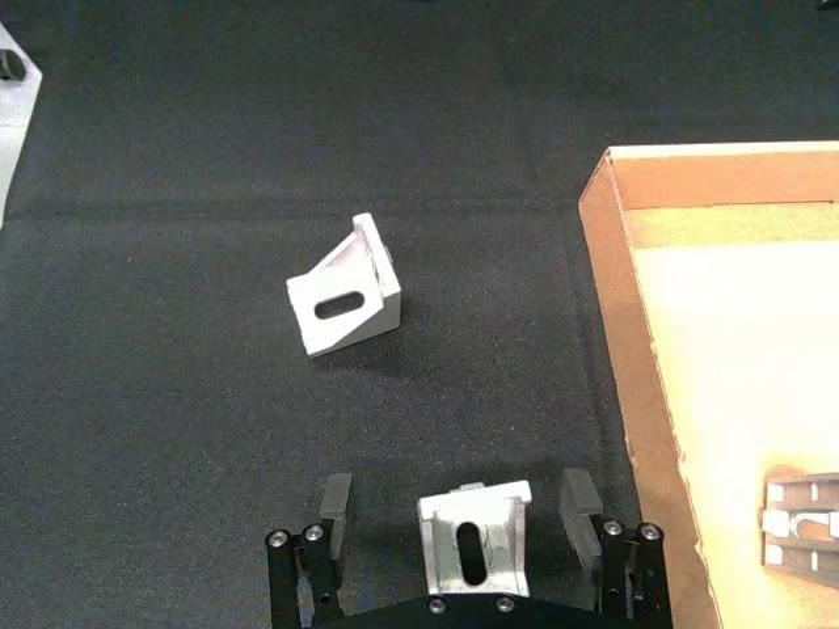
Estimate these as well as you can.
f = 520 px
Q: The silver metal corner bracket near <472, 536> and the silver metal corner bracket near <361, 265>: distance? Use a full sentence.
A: The vector from the silver metal corner bracket near <472, 536> to the silver metal corner bracket near <361, 265> has a length of 4.5 inches.
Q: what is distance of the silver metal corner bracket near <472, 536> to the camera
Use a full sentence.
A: Seen from the camera, the silver metal corner bracket near <472, 536> lies at a depth of 7.3 inches.
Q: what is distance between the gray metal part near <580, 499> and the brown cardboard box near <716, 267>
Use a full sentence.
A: The distance separating the gray metal part near <580, 499> and the brown cardboard box near <716, 267> is roughly 6.4 inches.
